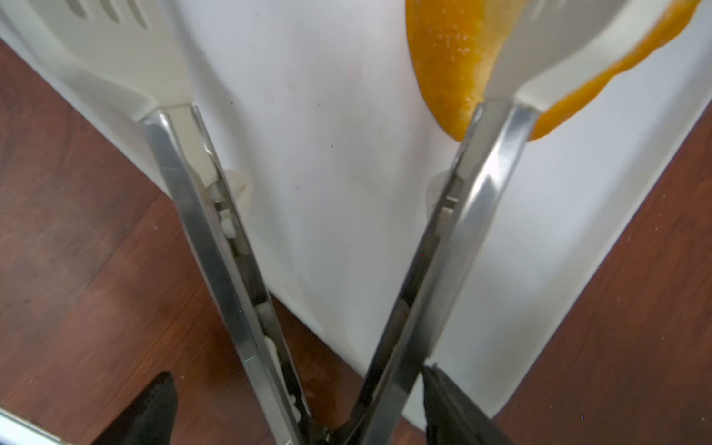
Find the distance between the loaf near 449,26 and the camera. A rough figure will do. 0.11 m.
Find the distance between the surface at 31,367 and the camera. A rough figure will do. 0.09 m.
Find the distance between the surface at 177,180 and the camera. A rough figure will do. 0.07 m.
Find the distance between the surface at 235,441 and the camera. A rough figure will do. 0.12 m.
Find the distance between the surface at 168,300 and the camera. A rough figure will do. 0.10 m.
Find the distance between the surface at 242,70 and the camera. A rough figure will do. 0.10 m.
